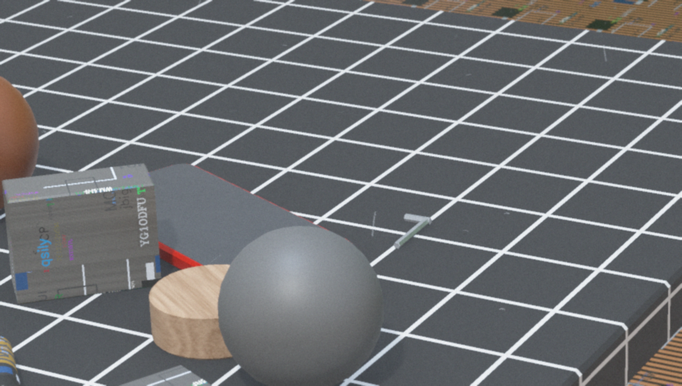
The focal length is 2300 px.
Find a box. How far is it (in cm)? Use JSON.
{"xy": [82, 233], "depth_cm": 101.2}
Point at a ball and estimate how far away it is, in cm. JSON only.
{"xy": [300, 308], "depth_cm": 88.9}
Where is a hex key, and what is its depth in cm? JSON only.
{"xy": [414, 230], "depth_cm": 107.1}
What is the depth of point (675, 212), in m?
1.08
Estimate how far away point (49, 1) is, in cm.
143.8
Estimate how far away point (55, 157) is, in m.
1.19
